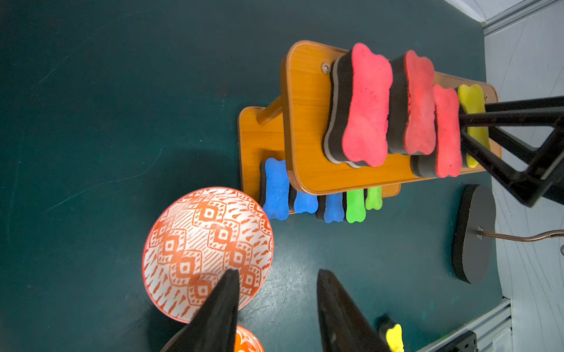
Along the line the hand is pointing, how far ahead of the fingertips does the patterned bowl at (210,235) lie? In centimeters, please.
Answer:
10.5
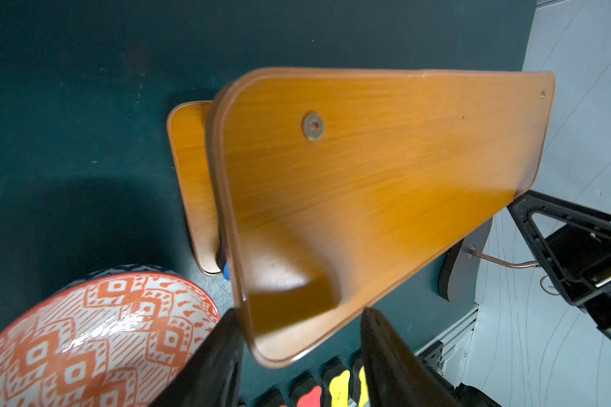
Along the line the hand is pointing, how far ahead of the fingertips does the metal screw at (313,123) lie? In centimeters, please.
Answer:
1.4
